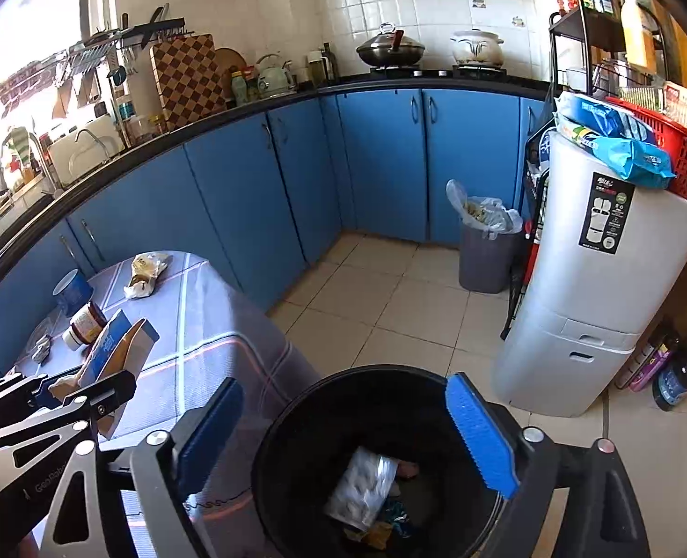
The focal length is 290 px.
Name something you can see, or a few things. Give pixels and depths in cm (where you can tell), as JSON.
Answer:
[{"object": "carton", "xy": [113, 351], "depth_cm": 12.8}, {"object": "white appliance", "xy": [593, 286]}, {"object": "black trash bin", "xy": [298, 412], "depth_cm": 26.0}, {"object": "plastic liner", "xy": [501, 219], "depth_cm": 88.8}, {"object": "silver blister pack", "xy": [361, 489], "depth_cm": 33.4}]

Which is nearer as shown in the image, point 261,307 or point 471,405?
point 471,405

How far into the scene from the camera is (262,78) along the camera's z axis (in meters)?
1.163

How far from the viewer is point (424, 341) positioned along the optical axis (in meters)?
0.939

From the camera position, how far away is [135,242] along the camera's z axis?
22.85 inches

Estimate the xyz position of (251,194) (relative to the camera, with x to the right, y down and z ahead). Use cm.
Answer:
(-31.2, -29.0, 91.6)

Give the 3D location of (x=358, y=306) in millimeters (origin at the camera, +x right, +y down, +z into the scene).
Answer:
(59, 106, 1118)

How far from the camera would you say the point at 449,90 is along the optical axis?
84.7 centimetres

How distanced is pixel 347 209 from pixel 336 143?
0.344 metres

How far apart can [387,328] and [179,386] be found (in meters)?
0.857

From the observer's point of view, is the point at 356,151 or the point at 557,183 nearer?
the point at 557,183

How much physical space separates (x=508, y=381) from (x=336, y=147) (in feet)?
3.796

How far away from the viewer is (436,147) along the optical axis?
1.019 m

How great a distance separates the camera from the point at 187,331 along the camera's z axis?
262mm

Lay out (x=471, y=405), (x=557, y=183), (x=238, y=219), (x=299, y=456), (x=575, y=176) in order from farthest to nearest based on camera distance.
1. (x=238, y=219)
2. (x=557, y=183)
3. (x=575, y=176)
4. (x=299, y=456)
5. (x=471, y=405)

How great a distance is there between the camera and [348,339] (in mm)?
994

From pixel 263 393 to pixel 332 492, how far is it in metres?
0.227

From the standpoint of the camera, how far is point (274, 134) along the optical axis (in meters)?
0.931
